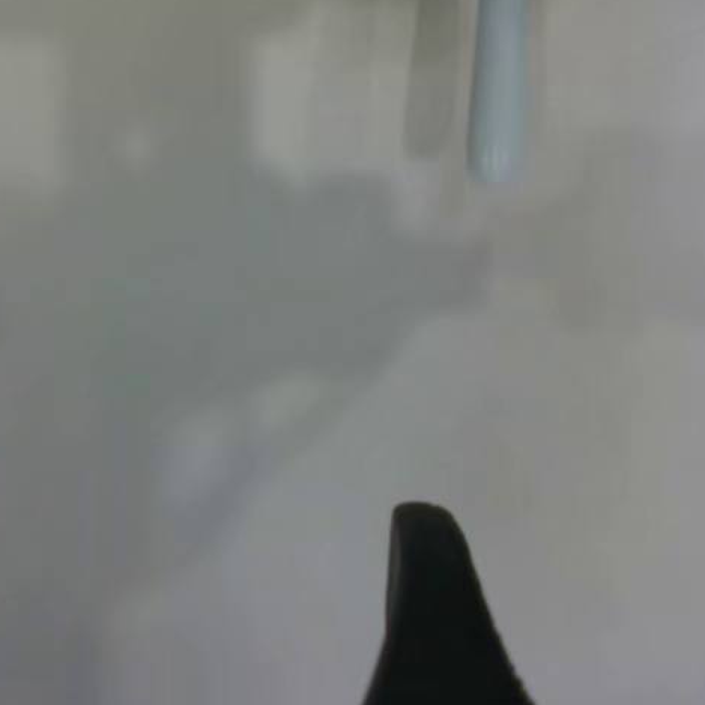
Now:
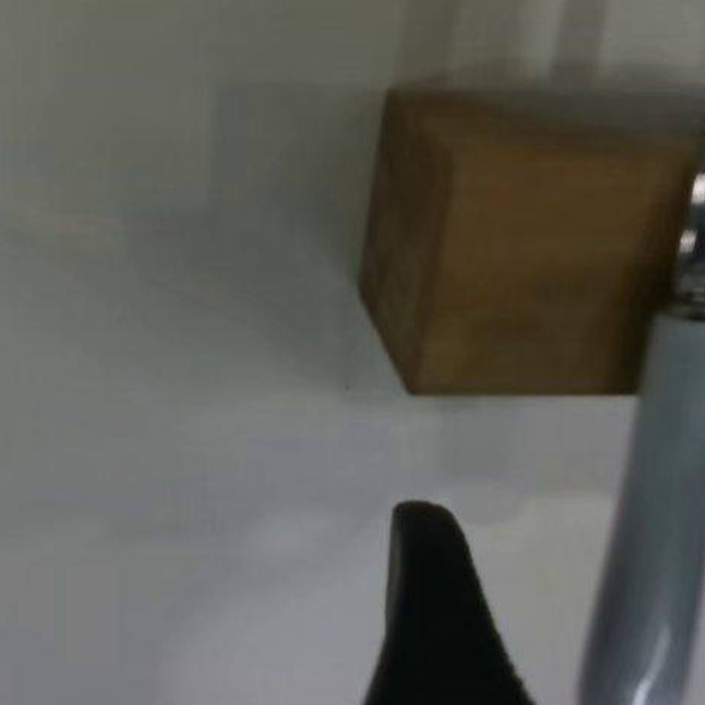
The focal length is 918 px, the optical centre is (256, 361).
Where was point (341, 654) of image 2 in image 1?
[343, 292]
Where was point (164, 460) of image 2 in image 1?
[231, 130]
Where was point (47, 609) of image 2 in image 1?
[158, 242]
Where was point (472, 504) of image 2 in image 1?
[419, 172]
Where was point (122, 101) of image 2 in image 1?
out of view
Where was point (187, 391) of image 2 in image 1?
[245, 80]
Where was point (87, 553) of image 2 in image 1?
[184, 199]
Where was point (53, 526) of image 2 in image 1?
[164, 176]
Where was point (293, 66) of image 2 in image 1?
out of view
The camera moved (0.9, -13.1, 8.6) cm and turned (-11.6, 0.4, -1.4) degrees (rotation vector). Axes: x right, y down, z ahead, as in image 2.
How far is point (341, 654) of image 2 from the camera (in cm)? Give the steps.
In image 1: (343, 292)
Lens distortion: small
Without the rotation = (343, 292) rotated by (11.6, -0.4, 1.4) degrees = (344, 102)
Disparity in y = 102 - 654 = -552 px
Pixels from centre = 102 - 361 = -259 px
Depth = (focal length * move down - pixels from centre * move ahead) / disparity = (918 * (-13.1) - (-259) * 8.6) / (-552) = (-12025.8 - (-2227.4)) / (-552) = -9798.4 / (-552) = 17.8 cm
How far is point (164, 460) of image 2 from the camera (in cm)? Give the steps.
In image 1: (231, 130)
Lens distortion: small
Without the rotation = (231, 130) rotated by (11.6, -0.4, 1.4) degrees = (231, -82)
Disparity in y = -82 - 460 = -542 px
Pixels from centre = -82 - 361 = -443 px
Depth = (focal length * move down - pixels from centre * move ahead) / disparity = (918 * (-13.1) - (-443) * 8.6) / (-542) = (-12025.8 - (-3809.8)) / (-542) = -8216 / (-542) = 15.2 cm
